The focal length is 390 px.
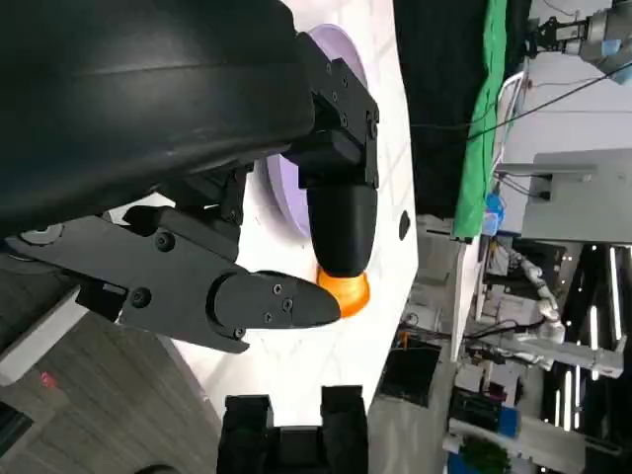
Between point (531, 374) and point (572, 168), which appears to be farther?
point (531, 374)

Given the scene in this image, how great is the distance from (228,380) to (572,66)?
2.108 metres

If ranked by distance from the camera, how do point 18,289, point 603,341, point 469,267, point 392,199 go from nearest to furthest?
point 392,199, point 18,289, point 469,267, point 603,341

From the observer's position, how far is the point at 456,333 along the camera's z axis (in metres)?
1.646

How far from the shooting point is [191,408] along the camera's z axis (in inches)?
55.01

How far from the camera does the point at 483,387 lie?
5425mm

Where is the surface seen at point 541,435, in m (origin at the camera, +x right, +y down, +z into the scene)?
(2.819, 2.540, 4.920)

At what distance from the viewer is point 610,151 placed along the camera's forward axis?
140.8 cm

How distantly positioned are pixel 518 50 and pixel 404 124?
2.552ft

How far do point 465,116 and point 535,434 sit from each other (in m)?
5.524

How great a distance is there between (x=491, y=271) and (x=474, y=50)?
2430 millimetres

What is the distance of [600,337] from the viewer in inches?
175.24

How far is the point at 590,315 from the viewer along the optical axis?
457.6 centimetres

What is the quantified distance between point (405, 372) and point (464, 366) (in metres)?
2.822

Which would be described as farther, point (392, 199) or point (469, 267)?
point (469, 267)

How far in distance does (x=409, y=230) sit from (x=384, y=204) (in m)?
0.181

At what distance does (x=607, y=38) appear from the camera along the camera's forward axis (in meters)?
1.040

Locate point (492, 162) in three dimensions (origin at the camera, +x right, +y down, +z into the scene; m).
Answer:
(0.467, -0.209, 1.059)

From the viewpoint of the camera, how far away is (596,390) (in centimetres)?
481.0

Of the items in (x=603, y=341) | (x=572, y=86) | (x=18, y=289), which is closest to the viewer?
(x=18, y=289)

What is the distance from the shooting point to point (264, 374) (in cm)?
36.0

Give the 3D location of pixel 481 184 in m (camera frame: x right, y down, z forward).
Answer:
(0.406, -0.139, 0.985)

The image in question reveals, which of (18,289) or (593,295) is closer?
(18,289)
